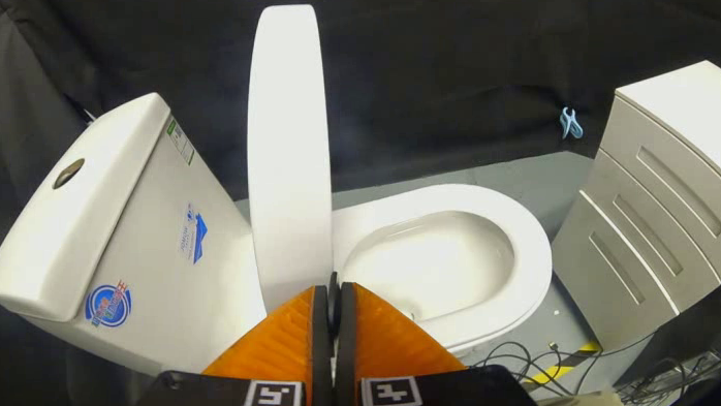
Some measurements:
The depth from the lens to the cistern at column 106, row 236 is 23.8 centimetres.
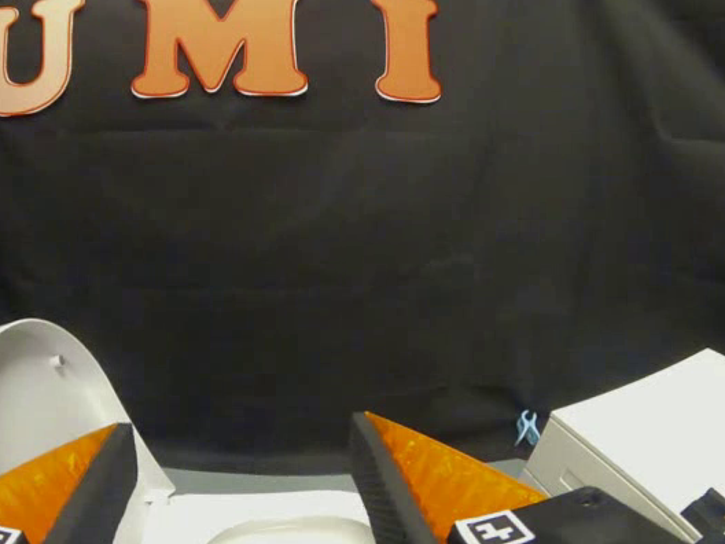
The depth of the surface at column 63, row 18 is 68.6 centimetres.
